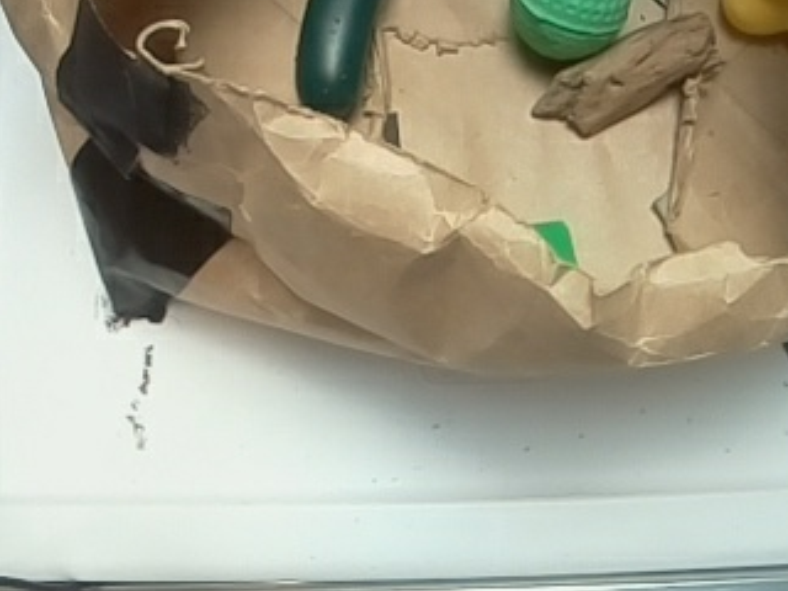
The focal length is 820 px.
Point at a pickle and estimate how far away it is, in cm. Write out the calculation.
Position in the image: (345, 11)
Edges: (306, 4), (375, 22)
Size in pixels = √((375 − 306)² + (22 − 4)²) = 71 px
Physical size ≈ 2.4 cm
Distance from the camera = focal length × physical size ÷ size in pixels = 820 × 2.4 ÷ 71 = 27.7 cm
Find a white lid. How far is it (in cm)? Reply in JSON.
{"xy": [506, 456], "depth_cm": 28.2}
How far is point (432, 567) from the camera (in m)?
0.28
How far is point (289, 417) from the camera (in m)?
0.28
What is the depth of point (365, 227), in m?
0.17
